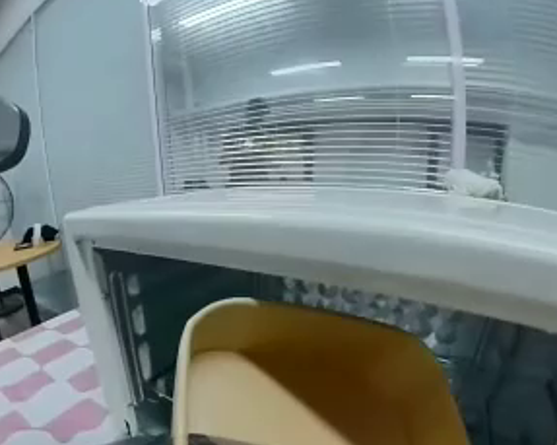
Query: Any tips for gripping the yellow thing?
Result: Pinch it gently by its thin rim and keep it level, in case there's something inside.
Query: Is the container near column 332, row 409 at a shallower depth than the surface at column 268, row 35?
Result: yep
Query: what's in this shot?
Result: A yellow, open-topped container at the opening of a white box-shaped appliance, with a pink and white checked surface on the left and windows with blinds behind.
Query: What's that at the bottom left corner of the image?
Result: It's a pink and white checked surface, probably a tablecloth.
